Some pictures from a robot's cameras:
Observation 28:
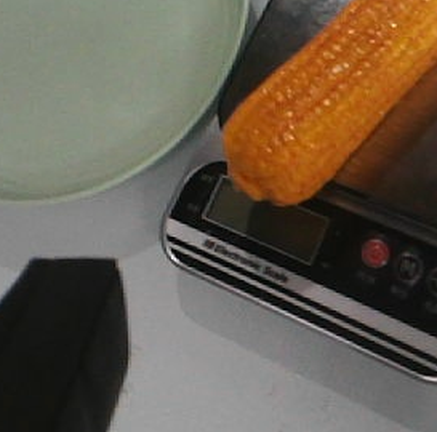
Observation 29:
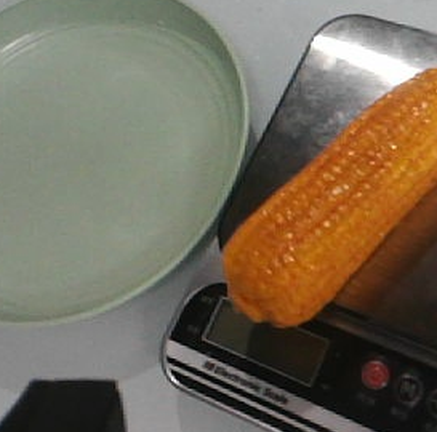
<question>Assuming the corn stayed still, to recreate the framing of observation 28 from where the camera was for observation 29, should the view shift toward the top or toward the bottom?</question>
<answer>toward the bottom</answer>
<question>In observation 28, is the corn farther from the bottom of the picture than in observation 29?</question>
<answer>yes</answer>
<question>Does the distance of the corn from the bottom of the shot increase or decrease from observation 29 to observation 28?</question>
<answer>increase</answer>
